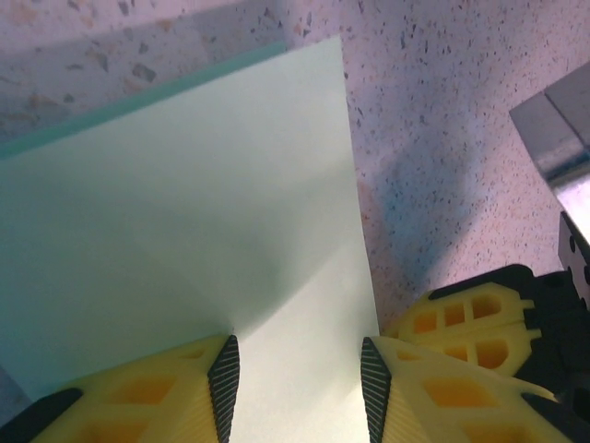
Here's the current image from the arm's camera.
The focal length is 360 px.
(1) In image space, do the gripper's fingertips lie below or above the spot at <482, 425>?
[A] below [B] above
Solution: [B]
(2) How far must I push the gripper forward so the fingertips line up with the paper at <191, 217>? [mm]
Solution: 11 millimeters
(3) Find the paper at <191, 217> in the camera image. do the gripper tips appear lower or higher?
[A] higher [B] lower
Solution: [B]
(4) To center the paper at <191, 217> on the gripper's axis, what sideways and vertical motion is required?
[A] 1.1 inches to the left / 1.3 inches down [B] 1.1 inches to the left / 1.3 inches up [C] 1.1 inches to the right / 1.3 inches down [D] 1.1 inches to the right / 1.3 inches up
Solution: [B]
